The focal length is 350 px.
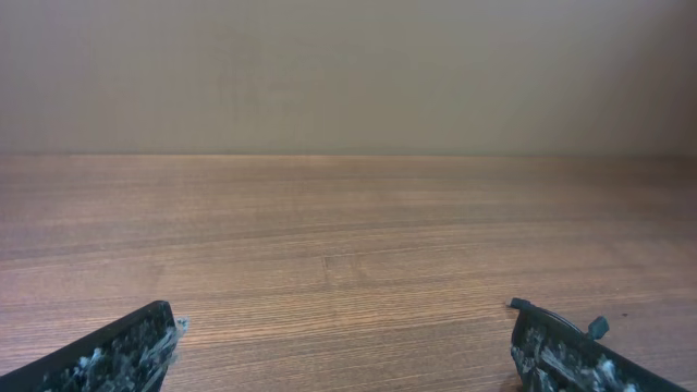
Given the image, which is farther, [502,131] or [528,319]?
[502,131]

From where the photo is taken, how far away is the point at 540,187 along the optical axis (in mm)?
599

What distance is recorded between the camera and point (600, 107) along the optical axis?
707mm

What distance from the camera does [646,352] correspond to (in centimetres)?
31.6

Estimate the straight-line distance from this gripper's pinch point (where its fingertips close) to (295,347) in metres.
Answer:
0.216

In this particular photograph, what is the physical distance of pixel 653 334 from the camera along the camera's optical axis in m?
0.335

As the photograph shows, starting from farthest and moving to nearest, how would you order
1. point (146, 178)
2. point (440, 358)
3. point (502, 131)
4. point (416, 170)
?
point (502, 131) → point (416, 170) → point (146, 178) → point (440, 358)

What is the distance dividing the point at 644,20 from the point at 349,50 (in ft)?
1.778

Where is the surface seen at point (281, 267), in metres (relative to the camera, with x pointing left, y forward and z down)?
(0.071, 0.371, 0.074)

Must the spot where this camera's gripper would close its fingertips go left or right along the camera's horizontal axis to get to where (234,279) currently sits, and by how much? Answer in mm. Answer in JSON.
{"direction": "left", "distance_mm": 112}

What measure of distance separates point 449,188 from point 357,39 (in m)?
0.278

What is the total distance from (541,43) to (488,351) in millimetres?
557

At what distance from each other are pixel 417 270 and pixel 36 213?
44.6cm

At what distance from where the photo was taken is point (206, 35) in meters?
0.517

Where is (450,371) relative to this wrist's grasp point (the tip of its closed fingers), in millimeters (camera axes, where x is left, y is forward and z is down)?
(-82, 186, 106)

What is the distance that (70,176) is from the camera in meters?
0.490

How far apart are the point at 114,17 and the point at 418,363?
0.575 metres

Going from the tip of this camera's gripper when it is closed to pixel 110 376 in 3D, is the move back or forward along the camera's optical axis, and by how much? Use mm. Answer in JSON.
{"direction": "back", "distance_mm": 24}

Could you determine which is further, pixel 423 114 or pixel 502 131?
pixel 502 131

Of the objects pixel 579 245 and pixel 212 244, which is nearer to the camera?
pixel 212 244

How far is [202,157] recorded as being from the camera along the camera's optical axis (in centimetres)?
58.0

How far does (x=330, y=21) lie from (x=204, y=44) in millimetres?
192

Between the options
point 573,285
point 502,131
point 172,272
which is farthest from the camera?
point 502,131

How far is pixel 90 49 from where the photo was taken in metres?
0.496

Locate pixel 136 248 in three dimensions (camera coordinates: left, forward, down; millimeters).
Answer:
(226, 373, 55)

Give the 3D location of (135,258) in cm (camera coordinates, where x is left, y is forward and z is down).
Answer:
(22.0, 36.0, 6.3)

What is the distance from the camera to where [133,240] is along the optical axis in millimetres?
385
